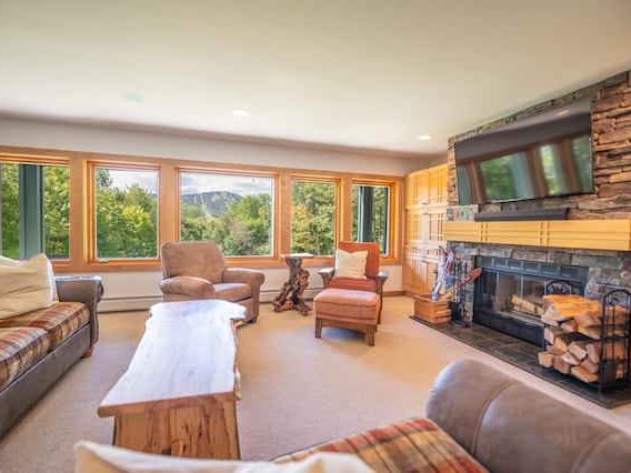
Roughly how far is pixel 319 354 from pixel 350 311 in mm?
506

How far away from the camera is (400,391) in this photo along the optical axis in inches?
83.2

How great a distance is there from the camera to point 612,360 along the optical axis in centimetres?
225

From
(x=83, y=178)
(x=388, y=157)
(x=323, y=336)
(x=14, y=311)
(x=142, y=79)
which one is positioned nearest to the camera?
(x=14, y=311)

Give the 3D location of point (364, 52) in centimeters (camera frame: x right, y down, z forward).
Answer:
(34, -129, 213)

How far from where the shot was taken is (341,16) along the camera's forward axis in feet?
5.77

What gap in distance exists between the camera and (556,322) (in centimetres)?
243

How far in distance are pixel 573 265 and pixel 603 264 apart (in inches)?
9.4

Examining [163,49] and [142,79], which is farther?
[142,79]

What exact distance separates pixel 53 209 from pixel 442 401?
475cm

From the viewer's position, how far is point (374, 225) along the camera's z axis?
17.6 feet

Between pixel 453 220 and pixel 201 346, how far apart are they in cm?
350

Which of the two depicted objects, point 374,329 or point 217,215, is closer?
point 374,329

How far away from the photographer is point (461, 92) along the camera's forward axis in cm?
277

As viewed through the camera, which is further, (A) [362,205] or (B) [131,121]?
(A) [362,205]

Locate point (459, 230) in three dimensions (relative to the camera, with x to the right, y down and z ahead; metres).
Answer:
(1.76, -0.07, 3.77)

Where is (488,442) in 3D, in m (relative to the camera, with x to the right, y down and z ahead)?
(0.53, 0.63, 0.94)

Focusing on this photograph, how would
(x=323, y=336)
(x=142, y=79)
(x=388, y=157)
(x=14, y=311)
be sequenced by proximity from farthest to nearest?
(x=388, y=157) > (x=323, y=336) > (x=142, y=79) > (x=14, y=311)

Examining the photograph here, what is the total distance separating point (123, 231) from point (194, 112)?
1.99m

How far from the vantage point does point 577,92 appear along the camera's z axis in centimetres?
271

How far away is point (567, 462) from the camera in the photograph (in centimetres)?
78

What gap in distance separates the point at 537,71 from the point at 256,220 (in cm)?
362

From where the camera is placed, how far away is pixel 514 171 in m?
3.10
